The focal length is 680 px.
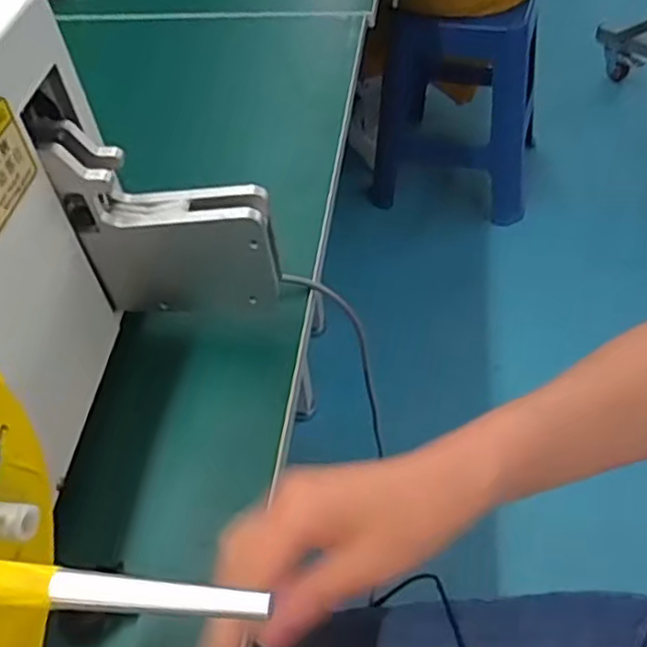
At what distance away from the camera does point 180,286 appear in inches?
18.35

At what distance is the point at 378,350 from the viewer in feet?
5.007

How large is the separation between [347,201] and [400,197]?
4.89 inches

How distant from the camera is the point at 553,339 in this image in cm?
160.7

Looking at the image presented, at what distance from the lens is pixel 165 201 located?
0.431 m

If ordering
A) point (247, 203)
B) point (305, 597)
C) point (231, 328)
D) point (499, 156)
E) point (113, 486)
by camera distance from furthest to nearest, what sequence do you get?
point (499, 156), point (113, 486), point (231, 328), point (247, 203), point (305, 597)

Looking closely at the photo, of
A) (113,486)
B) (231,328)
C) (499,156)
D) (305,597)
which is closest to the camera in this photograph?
(305,597)

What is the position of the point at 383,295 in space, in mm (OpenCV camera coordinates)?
(130, -62, 1476)

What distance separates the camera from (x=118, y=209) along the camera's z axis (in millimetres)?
432

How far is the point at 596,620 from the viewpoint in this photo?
1.702 ft

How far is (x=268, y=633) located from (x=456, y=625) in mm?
293

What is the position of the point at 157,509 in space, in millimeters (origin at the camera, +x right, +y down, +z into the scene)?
(-155, 173, 658)

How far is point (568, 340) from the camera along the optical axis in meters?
1.610

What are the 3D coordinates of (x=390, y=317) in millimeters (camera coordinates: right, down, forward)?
(148, -14, 1499)

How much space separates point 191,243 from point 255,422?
0.261 meters

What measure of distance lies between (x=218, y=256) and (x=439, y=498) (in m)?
0.213

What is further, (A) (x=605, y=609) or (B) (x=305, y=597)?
(A) (x=605, y=609)

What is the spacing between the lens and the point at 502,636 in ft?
1.726

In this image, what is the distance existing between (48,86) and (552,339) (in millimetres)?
1402

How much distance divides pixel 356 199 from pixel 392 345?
35.5cm

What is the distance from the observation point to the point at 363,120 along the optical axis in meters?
1.585

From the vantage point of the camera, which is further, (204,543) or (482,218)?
(482,218)

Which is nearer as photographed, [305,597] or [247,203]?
[305,597]
